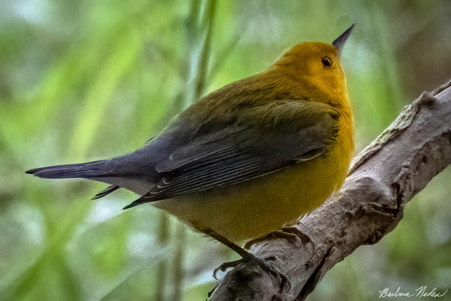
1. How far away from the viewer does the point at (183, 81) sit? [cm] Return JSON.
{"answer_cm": 20.0}
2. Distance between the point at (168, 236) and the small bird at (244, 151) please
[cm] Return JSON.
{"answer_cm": 5.0}
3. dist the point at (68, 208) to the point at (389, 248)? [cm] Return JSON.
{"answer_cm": 13.7}
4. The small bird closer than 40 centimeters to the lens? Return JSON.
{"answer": true}
